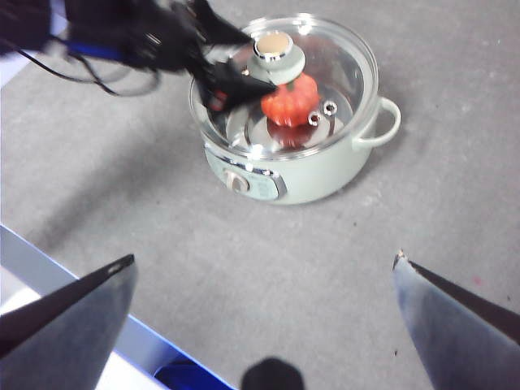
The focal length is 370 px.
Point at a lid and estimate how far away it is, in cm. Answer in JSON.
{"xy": [322, 67], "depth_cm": 53.8}
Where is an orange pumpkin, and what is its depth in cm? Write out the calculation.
Position in the image: (288, 106)
Opposite edges: (267, 117), (317, 91)
Size in the image = sqrt((317 - 267)^2 + (117 - 91)^2) = 56 px
True size: about 7.7 cm
Distance from the camera = focal length * true size / size in the image = 370 * 7.7 / 56 = 50.9 cm
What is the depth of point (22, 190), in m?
0.63
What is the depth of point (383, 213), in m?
0.51
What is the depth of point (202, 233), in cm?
53.8
